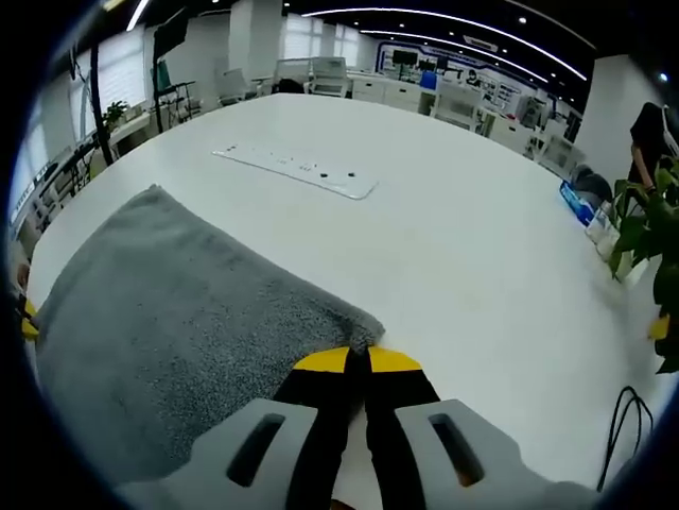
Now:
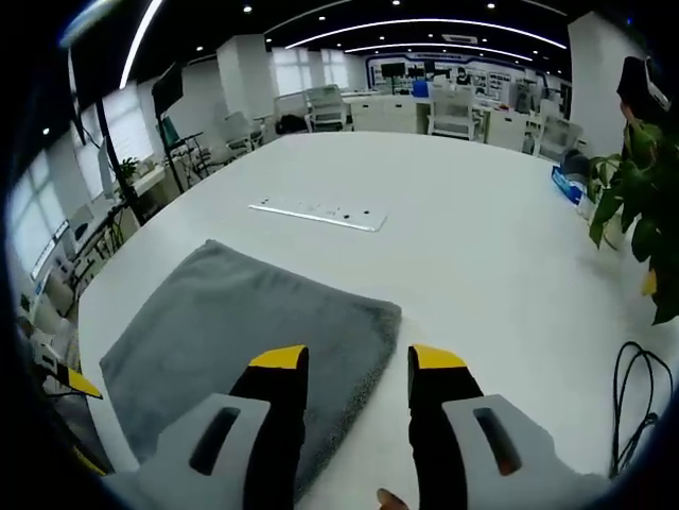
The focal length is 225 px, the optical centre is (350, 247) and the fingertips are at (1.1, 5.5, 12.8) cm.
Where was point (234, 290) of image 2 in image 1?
[158, 251]
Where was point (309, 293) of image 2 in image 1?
[249, 271]
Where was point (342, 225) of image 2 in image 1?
[318, 186]
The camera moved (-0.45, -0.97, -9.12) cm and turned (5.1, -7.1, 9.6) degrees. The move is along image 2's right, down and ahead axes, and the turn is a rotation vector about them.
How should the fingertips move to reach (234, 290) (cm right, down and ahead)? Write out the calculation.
Same point in image 1: (158, 251)
Lens distortion: too large to triangulate
Estimated depth ≈ 27.1 cm
Right of the camera ≈ -15.6 cm
Down from the camera ≈ 5.8 cm
From the fingertips = (right, down, depth) − fingertips = (-15.6, 5.8, 27.1) − (1.1, 5.5, 12.8) = (-16.7, 0.3, 14.3) cm
Would closing now pinch that exact spot? no
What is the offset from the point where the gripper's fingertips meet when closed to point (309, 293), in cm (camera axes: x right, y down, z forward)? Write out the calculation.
Same point in image 1: (249, 271)
Lens distortion: too large to triangulate
Estimated depth ≈ 25.5 cm
Right of the camera ≈ -4.8 cm
Down from the camera ≈ 5.4 cm
From the fingertips = (right, down, depth) − fingertips = (-4.8, 5.4, 25.5) − (1.1, 5.5, 12.8) = (-5.9, -0.1, 12.7) cm
Would closing now pinch that exact spot? no
